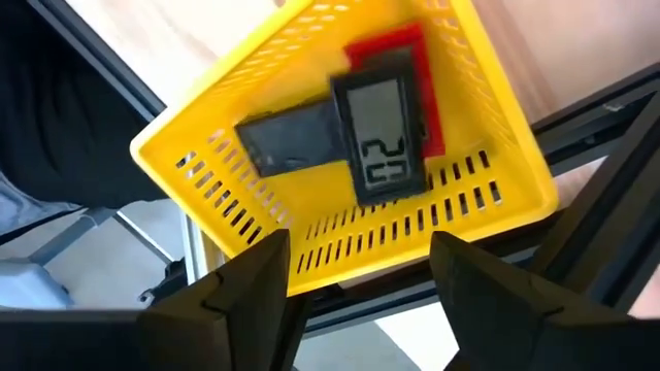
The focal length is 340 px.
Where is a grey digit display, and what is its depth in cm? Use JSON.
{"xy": [374, 99], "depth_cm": 14.2}
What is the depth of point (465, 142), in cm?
17.5
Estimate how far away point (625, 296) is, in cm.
9.6
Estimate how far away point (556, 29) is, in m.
0.139
